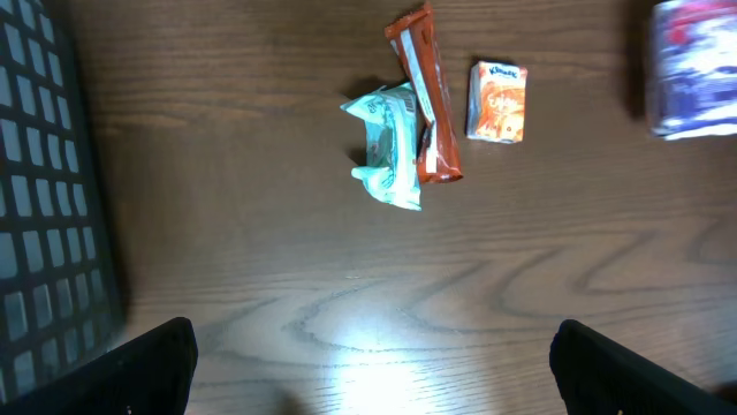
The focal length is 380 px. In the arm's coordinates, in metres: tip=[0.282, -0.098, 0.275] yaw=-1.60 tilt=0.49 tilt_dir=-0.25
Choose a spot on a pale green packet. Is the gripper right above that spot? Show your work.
Pale green packet: at (385, 108)
Where the gripper would land: (337, 248)
Gap right in the image ≈ 0.040 m
Gap up in the image ≈ 0.129 m
Image right, in the arm's axes = (cos(yaw), sin(yaw)) = (cos(-1.60), sin(-1.60)) = (-0.029, -1.000)
Image up, in the arm's axes = (-sin(yaw), cos(yaw)) = (1.000, -0.029)
Move = gap right × image right + gap up × image up = 0.040 × (-0.029, -1.000) + 0.129 × (1.000, -0.029) = (0.128, -0.044) m
New position = tip + move = (0.282, -0.098) + (0.128, -0.044) = (0.410, -0.142) m
Length of the move = √(0.128² + (-0.044)²) = 0.135 m
Lined up (within 0.02 m)? 0.135 ≥ 0.02, so no
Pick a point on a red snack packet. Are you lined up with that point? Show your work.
Red snack packet: at (410, 32)
Where the gripper would land: (337, 248)
Gap right in the image ≈ 0.068 m
Gap up in the image ≈ 0.212 m
Image right, in the arm's axes = (cos(yaw), sin(yaw)) = (cos(-1.60), sin(-1.60)) = (-0.029, -1.000)
Image up, in the arm's axes = (-sin(yaw), cos(yaw)) = (1.000, -0.029)
Move = gap right × image right + gap up × image up = 0.068 × (-0.029, -1.000) + 0.212 × (1.000, -0.029) = (0.210, -0.074) m
New position = tip + move = (0.282, -0.098) + (0.210, -0.074) = (0.492, -0.172) m
Length of the move = √(0.210² + (-0.074)²) = 0.223 m
Lined up (within 0.02 m)? 0.223 ≥ 0.02, so no
